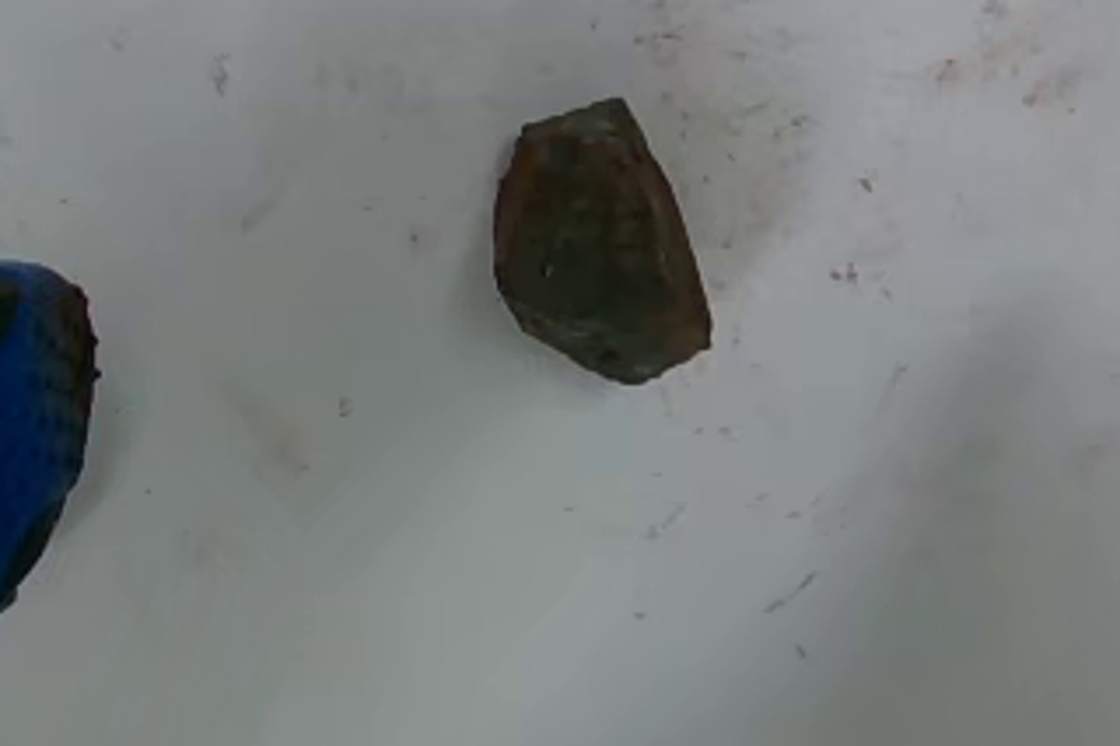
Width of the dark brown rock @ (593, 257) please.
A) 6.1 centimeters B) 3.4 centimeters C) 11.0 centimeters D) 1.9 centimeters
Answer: D
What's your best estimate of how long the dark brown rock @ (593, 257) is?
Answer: 2.6 centimeters
